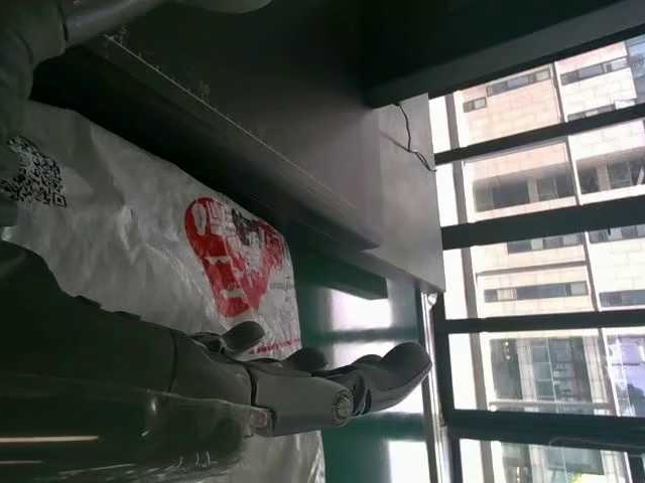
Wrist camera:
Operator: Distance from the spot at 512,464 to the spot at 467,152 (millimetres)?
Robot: 2045 millimetres
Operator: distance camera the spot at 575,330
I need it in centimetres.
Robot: 251.4 centimetres
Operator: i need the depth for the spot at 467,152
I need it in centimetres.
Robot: 315.3 centimetres
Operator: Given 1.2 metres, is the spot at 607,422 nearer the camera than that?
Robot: no
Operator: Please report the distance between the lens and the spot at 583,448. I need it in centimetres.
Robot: 231.8 centimetres
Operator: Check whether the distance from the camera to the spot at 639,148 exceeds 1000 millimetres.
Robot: yes
